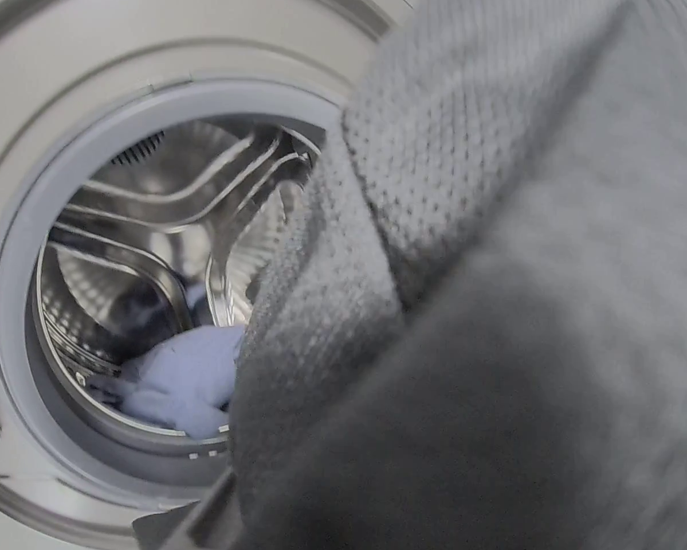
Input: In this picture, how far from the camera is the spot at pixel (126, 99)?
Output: 9.7 cm
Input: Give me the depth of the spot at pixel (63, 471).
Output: 11.1 cm
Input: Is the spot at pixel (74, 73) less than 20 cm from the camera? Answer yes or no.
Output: yes
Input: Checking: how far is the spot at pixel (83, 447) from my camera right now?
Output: 13.1 cm
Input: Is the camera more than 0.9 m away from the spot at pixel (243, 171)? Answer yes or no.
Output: no
